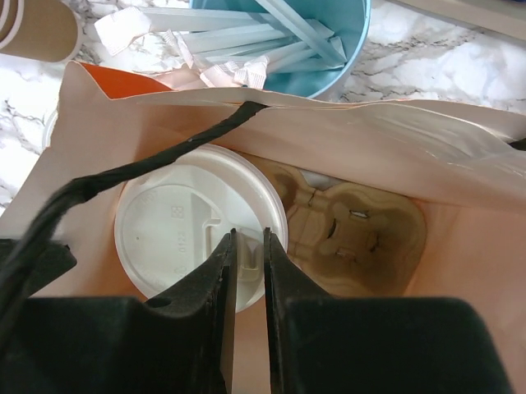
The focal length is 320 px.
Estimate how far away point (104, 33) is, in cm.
14.8
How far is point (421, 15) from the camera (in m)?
0.307
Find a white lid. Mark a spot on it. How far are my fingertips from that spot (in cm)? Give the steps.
Where the fingertips would meet: at (252, 241), depth ≈ 14.9 cm
White lid: at (176, 211), depth ≈ 15.1 cm
Ahead = object depth - fingertip depth = 15.1 - 14.9 = 0.2 cm
Right of the fingertips ≈ -3.6 cm
Down from the fingertips ≈ -1.4 cm
Distance = sqrt(ahead^2 + right^2 + down^2) = sqrt(0.2^2 + (-3.6)^2 + (-1.4)^2) = 3.9 cm
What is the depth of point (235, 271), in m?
0.118
